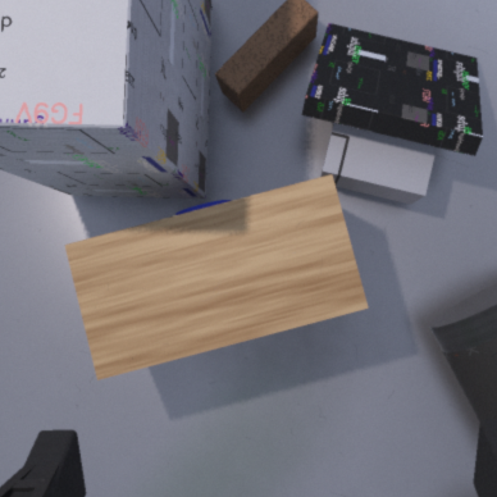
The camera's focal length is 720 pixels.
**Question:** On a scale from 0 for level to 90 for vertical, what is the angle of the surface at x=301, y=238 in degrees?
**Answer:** 0 deg

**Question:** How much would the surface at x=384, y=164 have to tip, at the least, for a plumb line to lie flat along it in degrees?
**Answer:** 90 deg

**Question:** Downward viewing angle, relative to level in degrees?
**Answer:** 86 deg

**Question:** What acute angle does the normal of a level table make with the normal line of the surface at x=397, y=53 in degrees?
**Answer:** 46 deg

